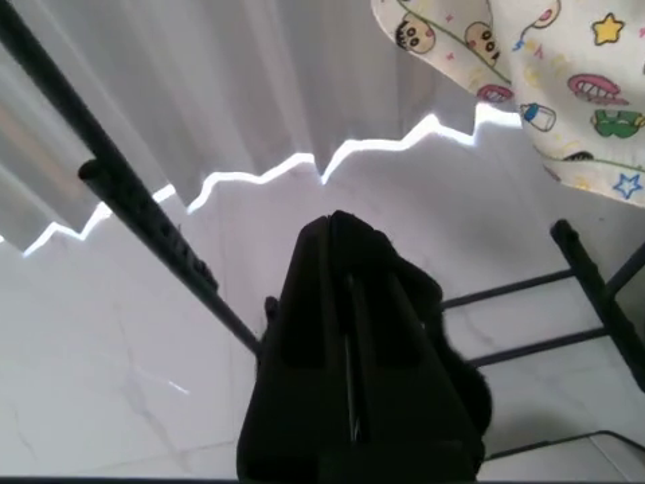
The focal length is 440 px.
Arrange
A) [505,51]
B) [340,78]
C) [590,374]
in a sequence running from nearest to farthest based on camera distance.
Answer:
[505,51] → [590,374] → [340,78]

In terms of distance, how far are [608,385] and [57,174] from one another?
4.637 feet

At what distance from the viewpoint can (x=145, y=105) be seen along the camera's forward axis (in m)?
1.025

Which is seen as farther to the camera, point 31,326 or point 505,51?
point 31,326

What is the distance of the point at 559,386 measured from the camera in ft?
3.014

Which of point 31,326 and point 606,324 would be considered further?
point 31,326

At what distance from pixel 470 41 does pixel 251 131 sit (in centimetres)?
77.2

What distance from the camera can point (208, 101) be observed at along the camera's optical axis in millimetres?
1065

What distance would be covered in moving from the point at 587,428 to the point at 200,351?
2.756ft

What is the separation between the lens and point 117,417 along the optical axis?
3.245 ft

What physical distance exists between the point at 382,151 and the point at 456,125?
0.720 ft

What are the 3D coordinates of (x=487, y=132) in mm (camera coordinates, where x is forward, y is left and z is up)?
(1267, -468, 313)

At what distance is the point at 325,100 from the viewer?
114.1cm

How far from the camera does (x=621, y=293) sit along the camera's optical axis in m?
0.990

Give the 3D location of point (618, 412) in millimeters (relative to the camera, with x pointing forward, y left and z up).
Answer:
(884, -584, -336)

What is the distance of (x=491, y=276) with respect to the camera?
1062 mm

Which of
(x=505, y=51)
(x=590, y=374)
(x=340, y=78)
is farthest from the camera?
(x=340, y=78)

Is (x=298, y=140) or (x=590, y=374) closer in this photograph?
(x=590, y=374)

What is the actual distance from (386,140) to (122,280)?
33.47 inches

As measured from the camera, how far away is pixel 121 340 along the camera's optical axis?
1.087 m

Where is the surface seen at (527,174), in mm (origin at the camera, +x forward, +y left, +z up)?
(1189, -545, 181)

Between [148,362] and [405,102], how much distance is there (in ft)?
3.142

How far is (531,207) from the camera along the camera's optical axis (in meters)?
1.140
